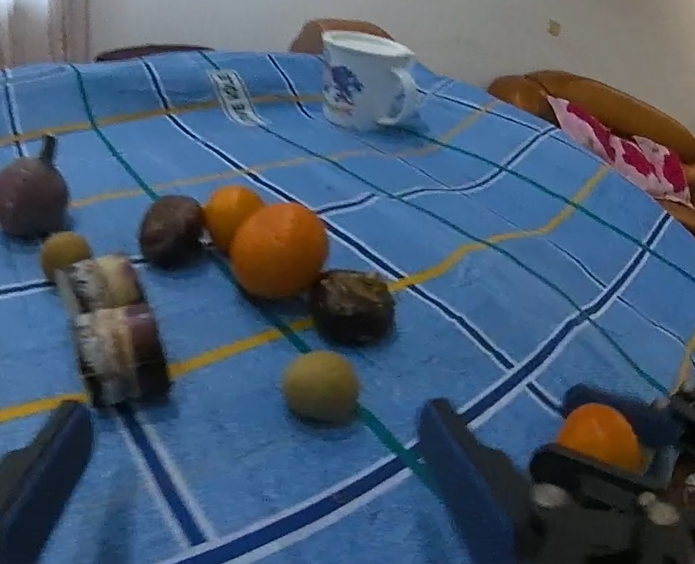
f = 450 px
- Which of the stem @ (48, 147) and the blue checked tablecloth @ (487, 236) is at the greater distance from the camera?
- the blue checked tablecloth
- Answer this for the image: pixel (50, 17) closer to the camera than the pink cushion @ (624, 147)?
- yes
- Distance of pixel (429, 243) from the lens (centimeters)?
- about 27.2 centimeters
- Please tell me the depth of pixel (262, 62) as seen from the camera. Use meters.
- about 0.481 meters
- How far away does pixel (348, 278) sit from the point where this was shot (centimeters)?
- about 19.8 centimeters
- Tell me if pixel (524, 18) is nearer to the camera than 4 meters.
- yes
